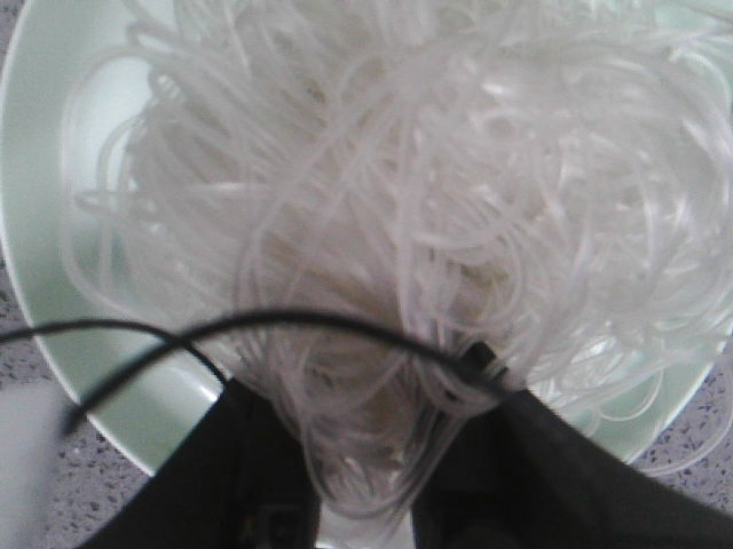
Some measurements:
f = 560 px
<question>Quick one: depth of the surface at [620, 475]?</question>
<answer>around 68 millimeters</answer>
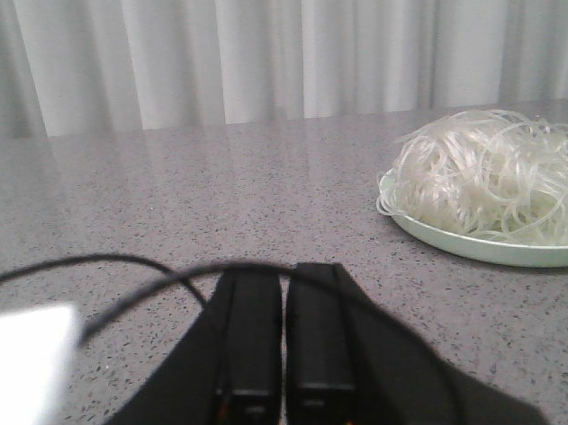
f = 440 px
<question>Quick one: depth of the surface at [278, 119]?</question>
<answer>around 708 millimeters</answer>
